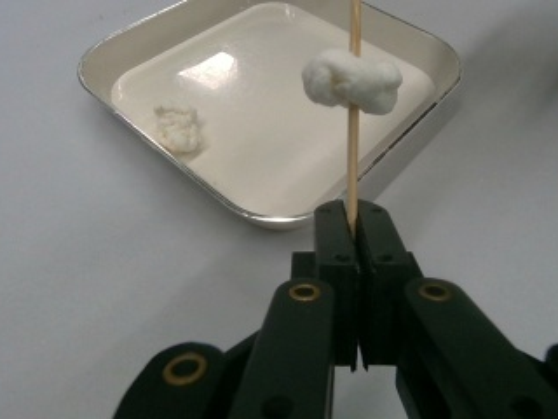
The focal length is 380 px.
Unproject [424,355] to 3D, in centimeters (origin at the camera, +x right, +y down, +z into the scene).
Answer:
(2.3, 2.2, 5.7)

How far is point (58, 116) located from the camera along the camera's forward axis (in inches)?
7.68

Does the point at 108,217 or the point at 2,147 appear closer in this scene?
the point at 108,217

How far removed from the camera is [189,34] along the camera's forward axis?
22.5 centimetres

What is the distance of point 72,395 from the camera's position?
0.124 m

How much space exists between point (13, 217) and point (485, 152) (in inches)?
8.34

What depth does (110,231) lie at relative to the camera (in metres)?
0.157

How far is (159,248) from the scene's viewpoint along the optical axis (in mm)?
152

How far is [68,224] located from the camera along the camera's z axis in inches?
6.30

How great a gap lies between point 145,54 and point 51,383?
0.539 feet

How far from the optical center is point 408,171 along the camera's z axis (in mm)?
171

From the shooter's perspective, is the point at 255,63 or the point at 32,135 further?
the point at 255,63

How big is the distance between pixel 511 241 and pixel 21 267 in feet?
0.634

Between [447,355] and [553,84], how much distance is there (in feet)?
0.738

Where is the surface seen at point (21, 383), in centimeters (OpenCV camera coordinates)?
(-8.2, 5.5, 12.7)

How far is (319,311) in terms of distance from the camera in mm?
62

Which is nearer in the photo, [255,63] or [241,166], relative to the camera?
[241,166]

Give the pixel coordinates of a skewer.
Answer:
[353, 149]
